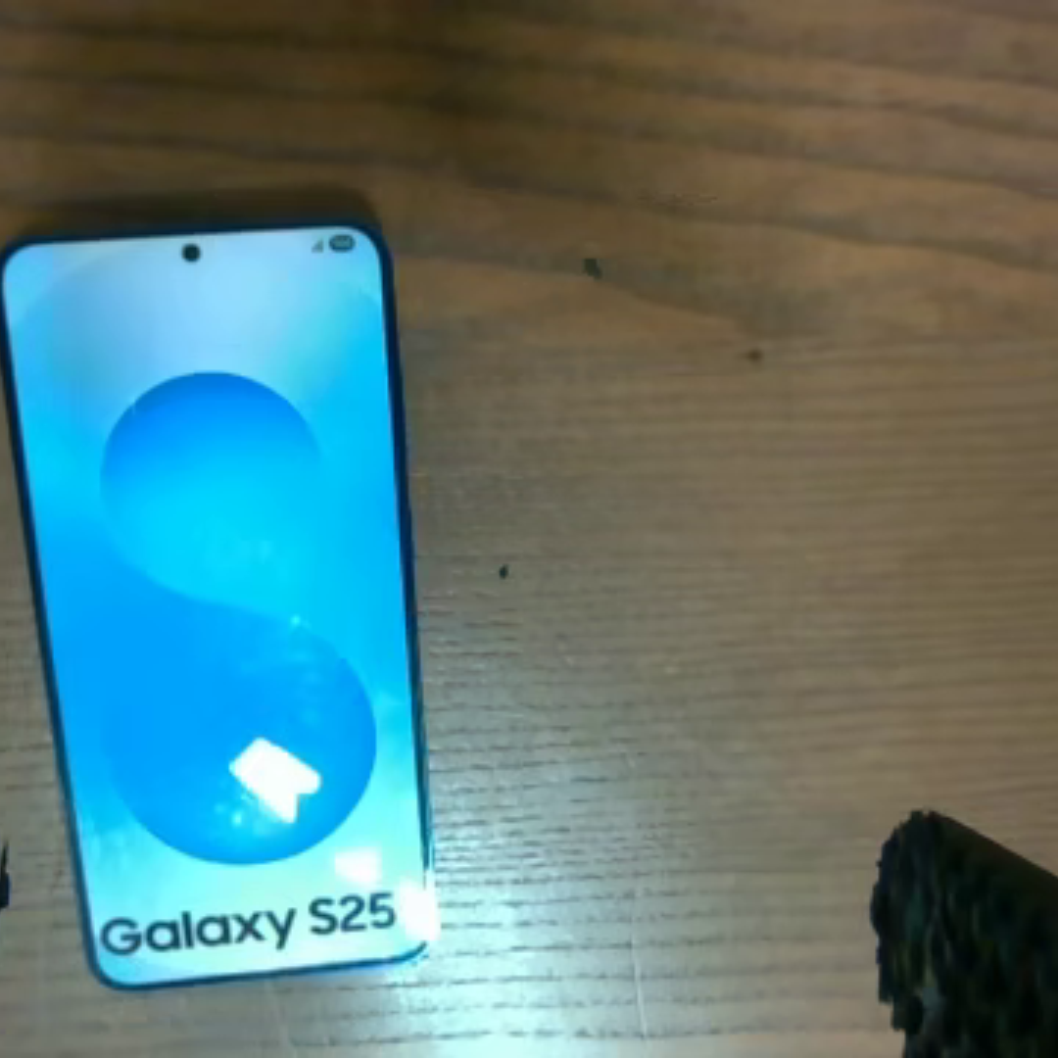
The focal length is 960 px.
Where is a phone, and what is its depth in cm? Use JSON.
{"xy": [198, 342], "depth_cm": 18.6}
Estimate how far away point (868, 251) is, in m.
0.207
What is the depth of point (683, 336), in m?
0.206
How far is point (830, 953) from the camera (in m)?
0.234
